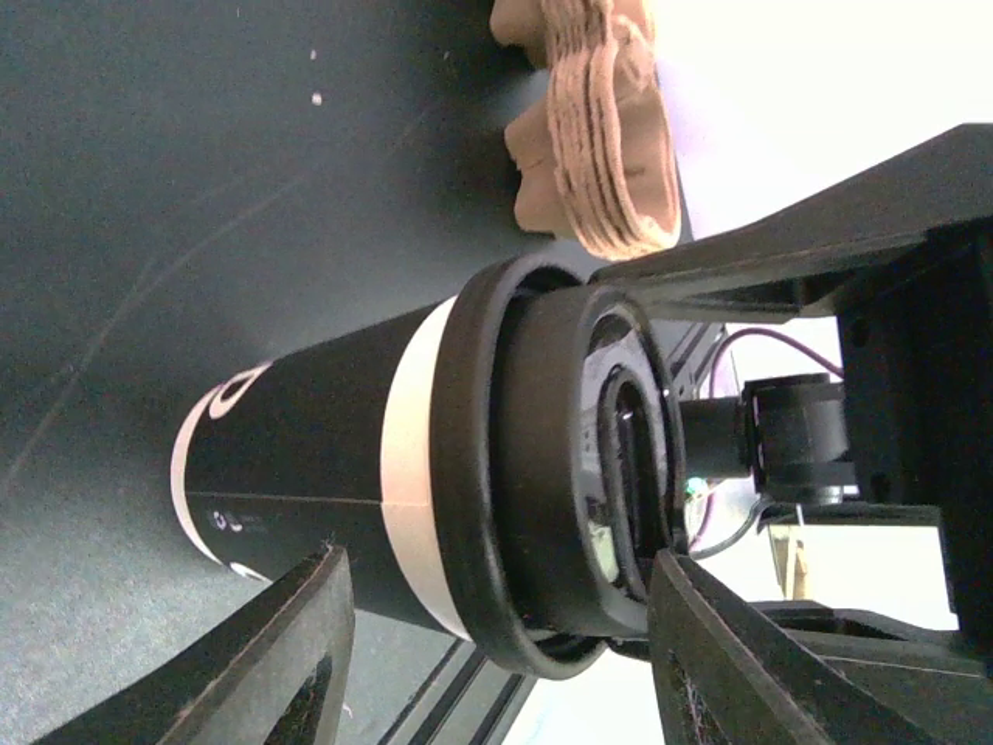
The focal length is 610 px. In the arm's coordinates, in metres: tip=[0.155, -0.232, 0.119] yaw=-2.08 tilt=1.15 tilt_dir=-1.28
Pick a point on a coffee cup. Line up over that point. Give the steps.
Coffee cup: pixel (295, 449)
Going straight down, the gripper lands at: (484, 586)
Error right in the picture ~ -0.005 m
Error up in the picture ~ 0.025 m
Picture right, in the arm's axes = (cos(yaw), sin(yaw)) = (cos(-2.08), sin(-2.08)) = (-0.487, -0.873)
Picture up, in the arm's axes = (-sin(yaw), cos(yaw)) = (0.873, -0.487)
Move = error right * picture right + error up * picture up = -0.005 * (-0.487, -0.873) + 0.025 * (0.873, -0.487) = (0.024, -0.008) m
Goal = tip + move = (0.155, -0.232) + (0.024, -0.008) = (0.179, -0.240) m
Distance to move = sqrt(0.024**2 + (-0.008)**2) = 0.025 m
Lined up already (within 0.02 m)? 0.025 >= 0.02, so no
